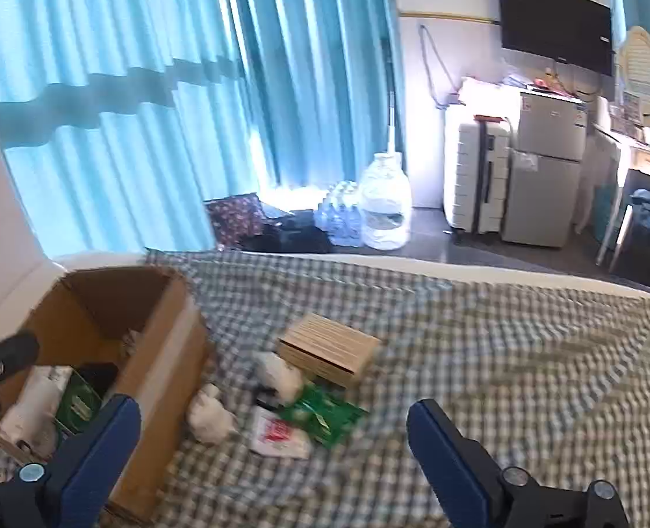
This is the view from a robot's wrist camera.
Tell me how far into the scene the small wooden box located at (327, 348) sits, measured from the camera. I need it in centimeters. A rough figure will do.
42 cm
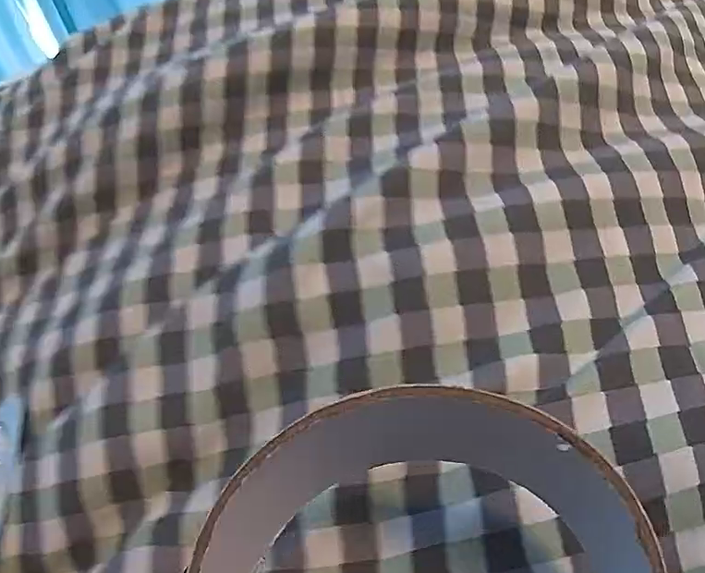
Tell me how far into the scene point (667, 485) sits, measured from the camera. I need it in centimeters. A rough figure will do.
12 cm
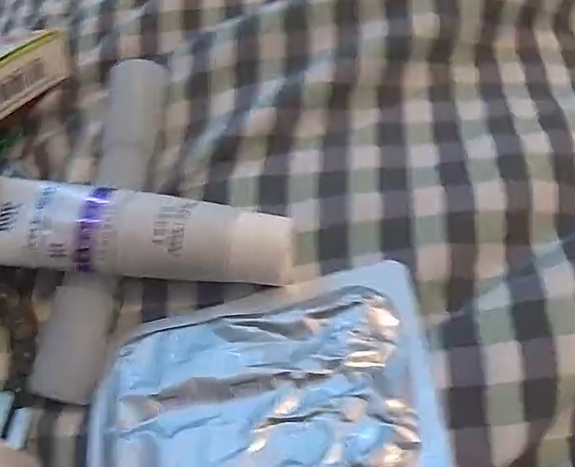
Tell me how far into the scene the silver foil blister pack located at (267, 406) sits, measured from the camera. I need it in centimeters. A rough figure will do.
12 cm
